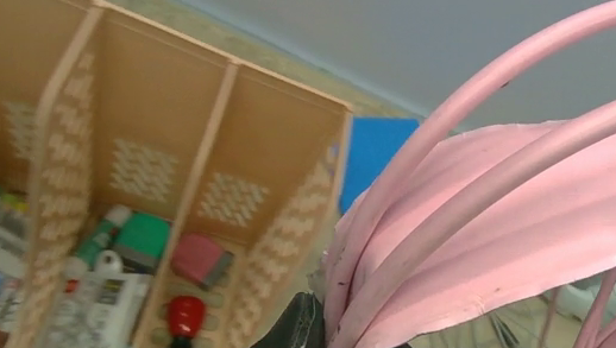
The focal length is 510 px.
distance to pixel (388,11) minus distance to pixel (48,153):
36 cm
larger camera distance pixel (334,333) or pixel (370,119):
pixel (370,119)
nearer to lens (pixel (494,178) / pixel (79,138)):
pixel (494,178)
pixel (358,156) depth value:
68 cm
